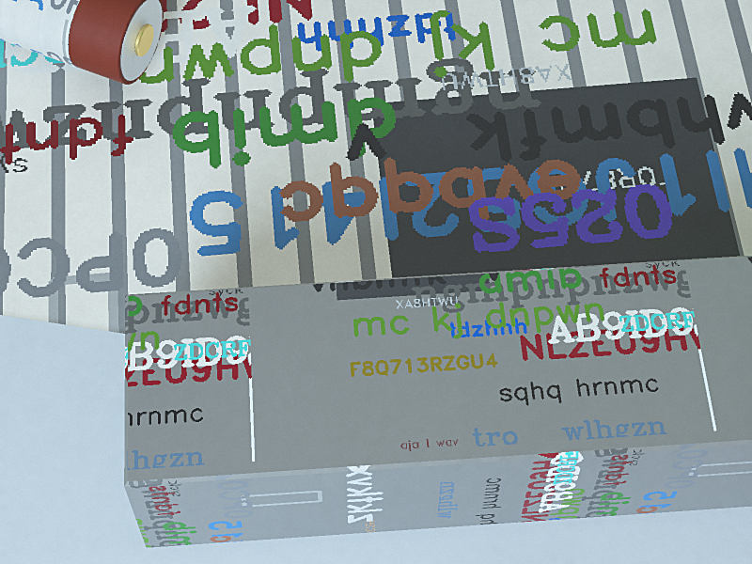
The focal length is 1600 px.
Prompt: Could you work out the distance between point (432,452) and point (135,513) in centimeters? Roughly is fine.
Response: 7 cm

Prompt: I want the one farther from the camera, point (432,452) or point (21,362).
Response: point (21,362)

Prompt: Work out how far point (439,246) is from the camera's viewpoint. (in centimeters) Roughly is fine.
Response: 42 cm

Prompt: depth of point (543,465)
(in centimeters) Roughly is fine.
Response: 35 cm

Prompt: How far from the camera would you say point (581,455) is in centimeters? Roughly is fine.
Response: 35 cm

